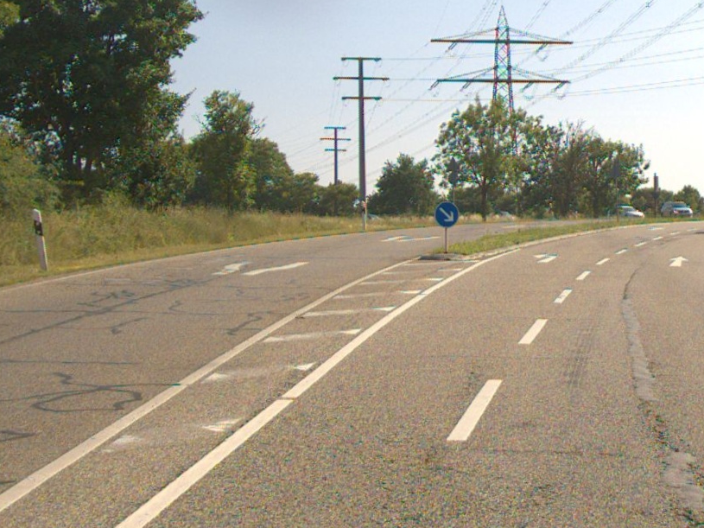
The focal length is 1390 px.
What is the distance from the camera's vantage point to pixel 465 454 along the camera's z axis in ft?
27.3

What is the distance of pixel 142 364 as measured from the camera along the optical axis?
12.9 metres

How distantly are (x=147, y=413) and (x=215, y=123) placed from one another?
43.2 metres

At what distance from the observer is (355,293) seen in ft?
73.0

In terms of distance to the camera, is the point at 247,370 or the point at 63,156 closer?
the point at 247,370

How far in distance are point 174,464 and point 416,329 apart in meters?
8.18

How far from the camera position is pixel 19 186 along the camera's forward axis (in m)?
33.6

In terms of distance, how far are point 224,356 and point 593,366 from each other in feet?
11.4

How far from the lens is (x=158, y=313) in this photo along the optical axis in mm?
18291

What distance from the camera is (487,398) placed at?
419 inches

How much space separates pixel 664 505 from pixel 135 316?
39.2ft

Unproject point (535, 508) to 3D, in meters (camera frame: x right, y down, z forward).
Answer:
(0.91, 1.15, 6.91)

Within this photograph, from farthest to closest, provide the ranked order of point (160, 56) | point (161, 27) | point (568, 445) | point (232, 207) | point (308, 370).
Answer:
point (232, 207)
point (160, 56)
point (161, 27)
point (308, 370)
point (568, 445)

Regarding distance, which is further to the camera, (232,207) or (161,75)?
(232,207)

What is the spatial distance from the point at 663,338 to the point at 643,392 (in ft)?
14.6

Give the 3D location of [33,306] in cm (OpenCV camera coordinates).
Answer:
(-423, 53, 1943)

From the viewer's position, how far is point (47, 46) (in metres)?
39.0

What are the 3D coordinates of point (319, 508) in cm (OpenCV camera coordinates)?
(-15, 116, 710)

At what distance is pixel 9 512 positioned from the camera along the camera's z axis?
23.0 feet

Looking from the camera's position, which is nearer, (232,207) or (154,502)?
(154,502)

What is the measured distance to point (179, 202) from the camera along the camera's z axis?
47.0m

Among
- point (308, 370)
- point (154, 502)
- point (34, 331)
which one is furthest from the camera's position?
point (34, 331)

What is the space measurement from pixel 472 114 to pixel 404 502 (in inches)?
2884
